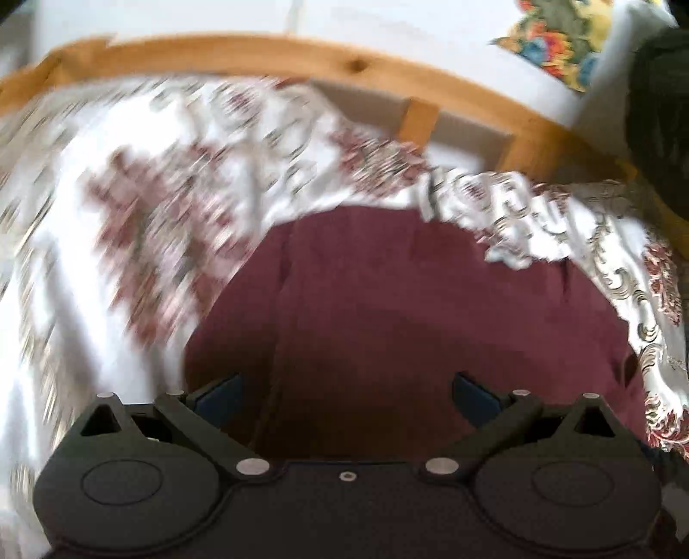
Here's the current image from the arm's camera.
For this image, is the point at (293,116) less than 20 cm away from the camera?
No
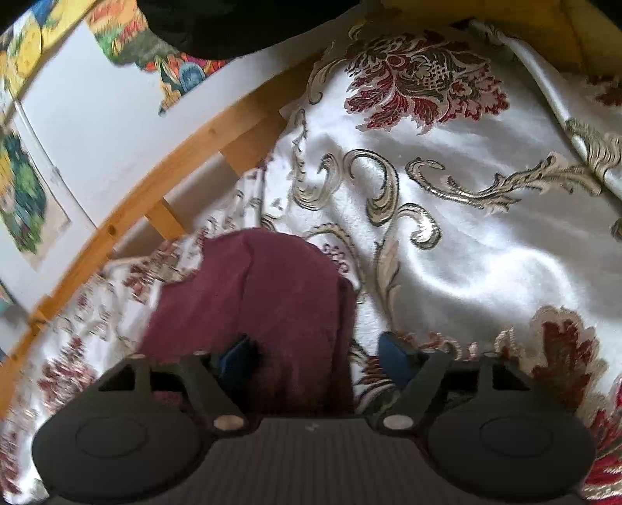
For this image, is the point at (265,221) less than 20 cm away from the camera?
No
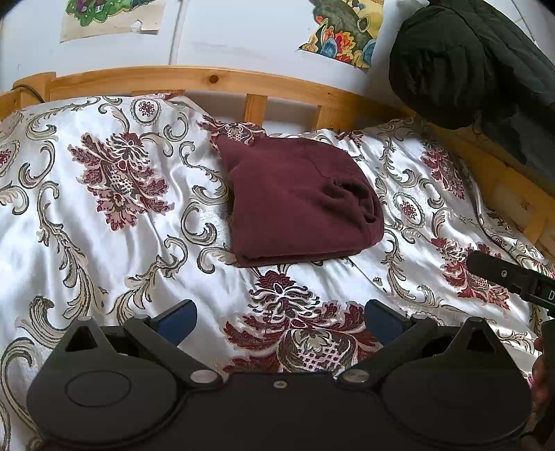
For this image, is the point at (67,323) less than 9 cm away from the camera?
No
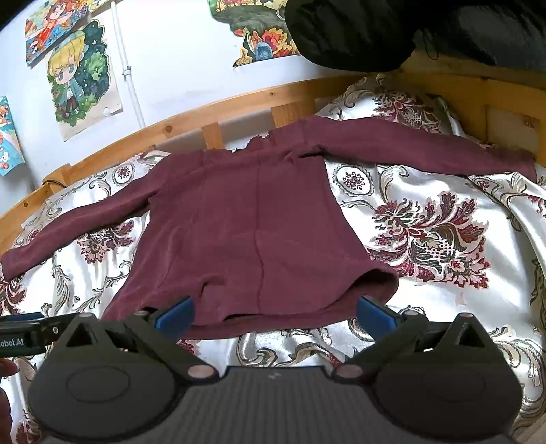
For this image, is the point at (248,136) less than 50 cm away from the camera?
No
